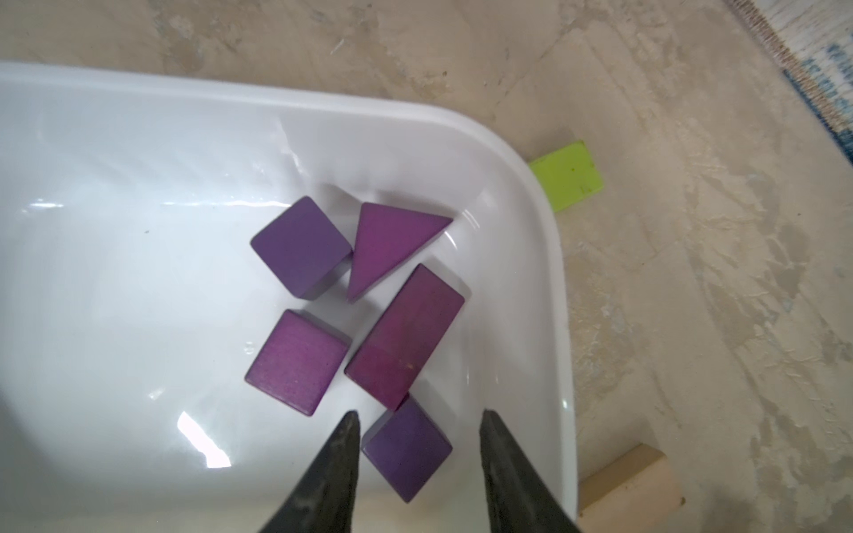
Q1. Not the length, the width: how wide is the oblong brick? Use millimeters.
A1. 29 millimeters

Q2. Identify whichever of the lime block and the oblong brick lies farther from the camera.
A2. The lime block

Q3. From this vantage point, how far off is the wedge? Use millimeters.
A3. 132 millimeters

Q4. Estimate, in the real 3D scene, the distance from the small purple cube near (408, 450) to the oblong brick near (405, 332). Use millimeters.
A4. 48 millimeters

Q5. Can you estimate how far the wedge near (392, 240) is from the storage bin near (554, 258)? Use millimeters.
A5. 66 millimeters

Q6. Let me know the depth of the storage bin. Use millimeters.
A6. 104 millimeters

